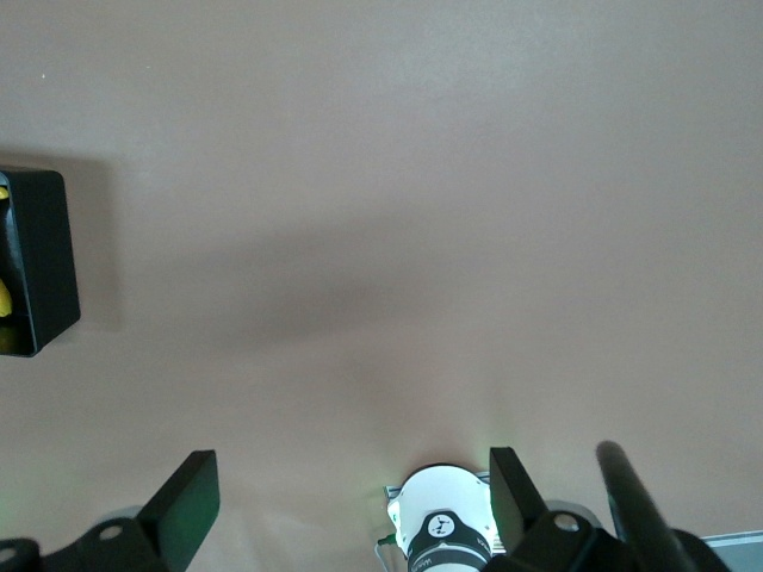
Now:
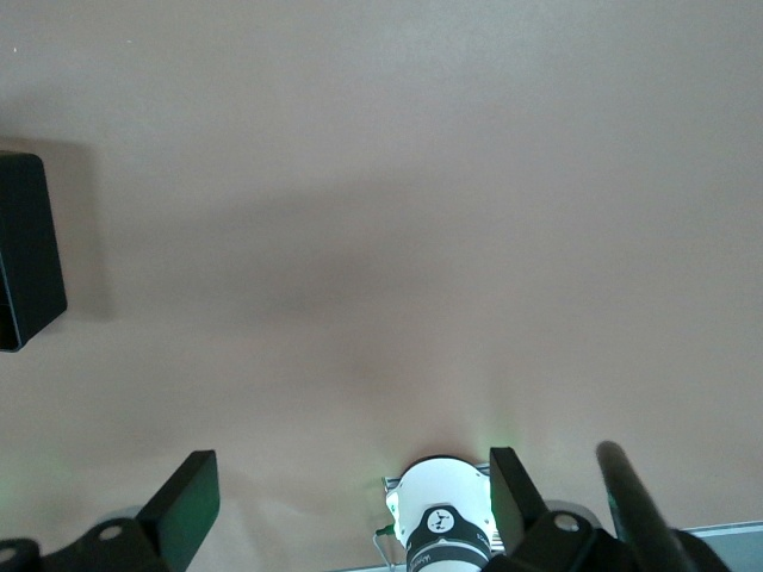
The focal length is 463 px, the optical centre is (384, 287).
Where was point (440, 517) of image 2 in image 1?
[441, 522]
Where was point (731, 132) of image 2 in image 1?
[709, 146]
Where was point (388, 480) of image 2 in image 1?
[389, 490]
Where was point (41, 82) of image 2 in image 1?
[64, 105]
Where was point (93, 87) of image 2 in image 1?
[112, 109]
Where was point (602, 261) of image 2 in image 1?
[593, 269]
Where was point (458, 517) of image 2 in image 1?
[458, 522]
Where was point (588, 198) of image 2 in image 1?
[577, 208]
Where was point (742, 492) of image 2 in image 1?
[741, 500]
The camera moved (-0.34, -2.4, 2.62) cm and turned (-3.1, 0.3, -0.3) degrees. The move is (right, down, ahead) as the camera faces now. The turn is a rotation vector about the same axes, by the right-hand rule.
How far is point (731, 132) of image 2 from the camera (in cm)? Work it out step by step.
In image 1: (709, 146)
Lens distortion: small
Corrected for the turn = (709, 146) rotated by (3.1, -0.3, 0.3) degrees = (712, 120)
Shift in x = 712 − 731 = -19 px
Pixels from centre = 712 − 384 = 328 px
Depth = (focal length × move right − pixels from centre × move ahead) ÷ shift = (463 × (-0.34) − 328 × 2.62) ÷ (-19) = (-157.42 − 859.36) ÷ (-19) = -1016.78 ÷ (-19) = 53.5 cm
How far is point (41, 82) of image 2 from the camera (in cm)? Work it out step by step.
In image 1: (64, 105)
Lens distortion: small
Corrected for the turn = (64, 105) rotated by (3.1, -0.3, 0.3) degrees = (54, 73)
Shift in x = 54 − 41 = 13 px
Pixels from centre = 54 − 384 = -330 px
Depth = (focal length × move right − pixels from centre × move ahead) ÷ shift = (463 × (-0.34) − (-330) × 2.62) ÷ 13 = (-157.42 − (-864.6)) ÷ 13 = 707.18 ÷ 13 = 54.4 cm
